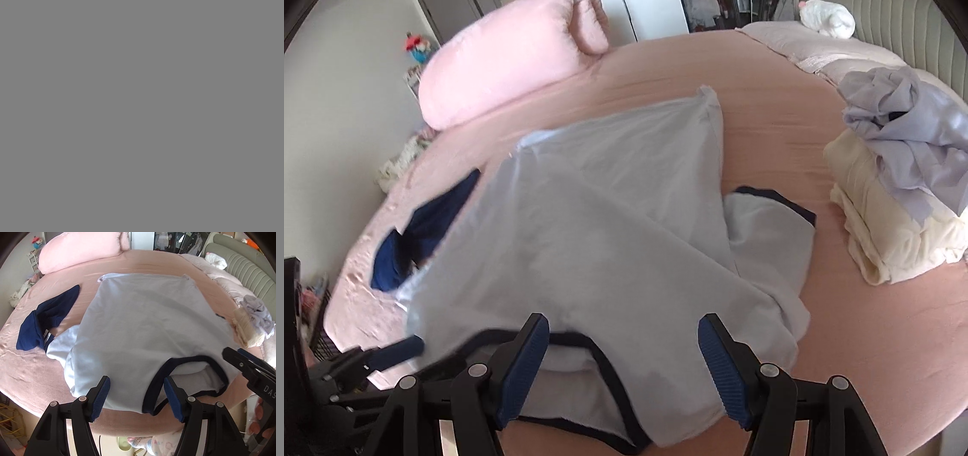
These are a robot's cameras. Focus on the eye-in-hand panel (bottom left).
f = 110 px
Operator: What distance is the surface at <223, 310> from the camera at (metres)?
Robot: 0.280m.
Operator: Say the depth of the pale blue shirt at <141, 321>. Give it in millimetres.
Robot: 197mm.
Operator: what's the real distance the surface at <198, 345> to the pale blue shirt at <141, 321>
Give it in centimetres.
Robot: 11.5cm.
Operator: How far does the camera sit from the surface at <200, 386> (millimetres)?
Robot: 147mm.
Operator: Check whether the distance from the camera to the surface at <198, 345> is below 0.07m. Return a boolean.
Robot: False
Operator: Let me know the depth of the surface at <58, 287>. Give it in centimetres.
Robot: 35.2cm.
